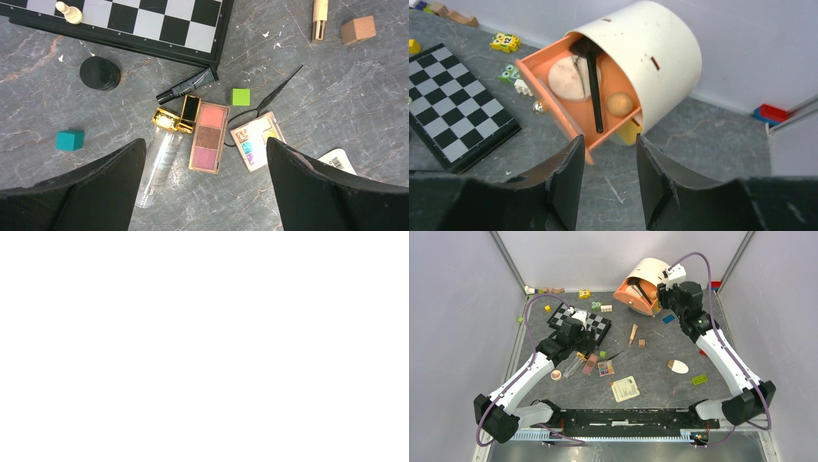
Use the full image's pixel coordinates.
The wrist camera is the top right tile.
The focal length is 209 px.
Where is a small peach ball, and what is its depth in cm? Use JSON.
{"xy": [620, 103], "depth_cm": 31.0}
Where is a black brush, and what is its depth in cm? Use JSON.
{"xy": [593, 89], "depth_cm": 32.7}
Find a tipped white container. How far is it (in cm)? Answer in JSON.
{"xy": [650, 52], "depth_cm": 31.8}
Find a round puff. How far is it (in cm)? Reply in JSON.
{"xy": [565, 79], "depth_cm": 34.4}
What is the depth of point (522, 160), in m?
0.460
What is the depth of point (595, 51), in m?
0.361
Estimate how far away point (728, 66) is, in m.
0.506
